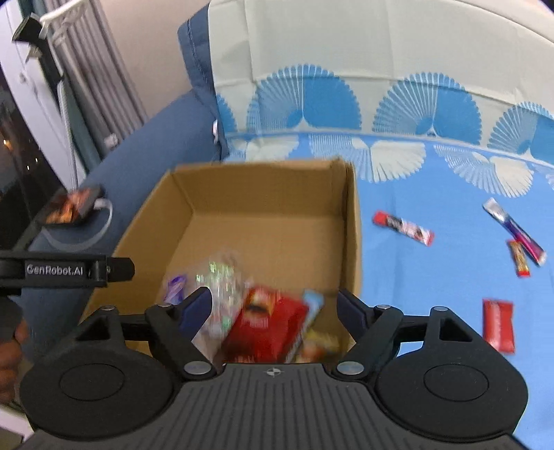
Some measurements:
[INFO] depth to the blue patterned bedsheet near (433, 277): 30 cm
